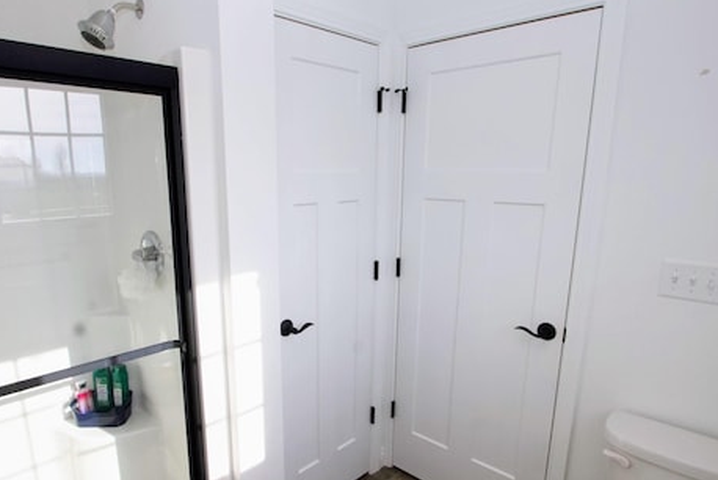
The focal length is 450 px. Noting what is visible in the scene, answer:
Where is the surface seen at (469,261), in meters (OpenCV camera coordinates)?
(0.47, 0.10, 2.01)

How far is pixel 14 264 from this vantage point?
181cm

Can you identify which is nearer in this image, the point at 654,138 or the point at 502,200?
the point at 654,138

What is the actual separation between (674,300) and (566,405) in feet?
1.78

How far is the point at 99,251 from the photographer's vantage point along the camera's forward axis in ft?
6.16

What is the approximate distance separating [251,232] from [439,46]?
1.15m

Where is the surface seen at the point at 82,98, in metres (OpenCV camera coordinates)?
(-1.01, -0.51, 1.60)

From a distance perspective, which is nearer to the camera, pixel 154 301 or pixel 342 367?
pixel 154 301

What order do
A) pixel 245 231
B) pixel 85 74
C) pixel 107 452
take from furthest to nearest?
pixel 107 452
pixel 245 231
pixel 85 74

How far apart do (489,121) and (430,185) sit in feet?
1.17

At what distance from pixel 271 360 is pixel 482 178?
3.68 feet

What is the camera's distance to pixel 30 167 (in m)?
1.81

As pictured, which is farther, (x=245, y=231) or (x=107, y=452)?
(x=107, y=452)

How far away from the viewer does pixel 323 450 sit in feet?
6.71

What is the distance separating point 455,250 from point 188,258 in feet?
3.76

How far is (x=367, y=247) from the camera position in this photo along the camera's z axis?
2.15 meters

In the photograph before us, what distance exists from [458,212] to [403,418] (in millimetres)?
1095

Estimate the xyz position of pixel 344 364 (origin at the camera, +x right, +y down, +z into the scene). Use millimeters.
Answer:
(-76, 596, 2106)

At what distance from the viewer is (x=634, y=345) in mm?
1642

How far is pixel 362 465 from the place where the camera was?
2.29 metres

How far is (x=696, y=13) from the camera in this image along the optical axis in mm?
1485

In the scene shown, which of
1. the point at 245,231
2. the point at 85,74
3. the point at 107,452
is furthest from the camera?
the point at 107,452

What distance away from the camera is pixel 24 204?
1.81 m
